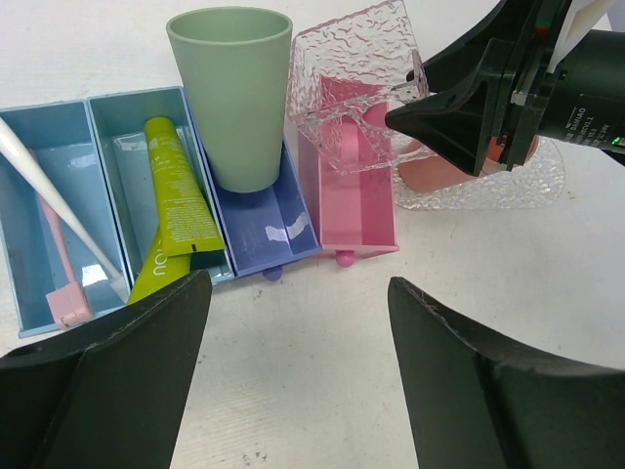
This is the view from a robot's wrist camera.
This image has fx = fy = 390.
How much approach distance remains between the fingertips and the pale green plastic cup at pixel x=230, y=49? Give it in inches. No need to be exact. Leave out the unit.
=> 7
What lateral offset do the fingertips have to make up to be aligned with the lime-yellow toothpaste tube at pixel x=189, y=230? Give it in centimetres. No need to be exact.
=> 9 left
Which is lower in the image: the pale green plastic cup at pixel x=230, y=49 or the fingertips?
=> The fingertips.
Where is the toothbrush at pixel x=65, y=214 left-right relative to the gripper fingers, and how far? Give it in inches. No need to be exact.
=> 8 left
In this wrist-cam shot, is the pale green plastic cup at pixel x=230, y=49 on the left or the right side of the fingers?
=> left
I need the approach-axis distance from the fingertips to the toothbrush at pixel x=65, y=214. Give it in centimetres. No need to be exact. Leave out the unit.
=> 12
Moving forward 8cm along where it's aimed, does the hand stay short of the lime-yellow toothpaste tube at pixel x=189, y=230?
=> Yes.
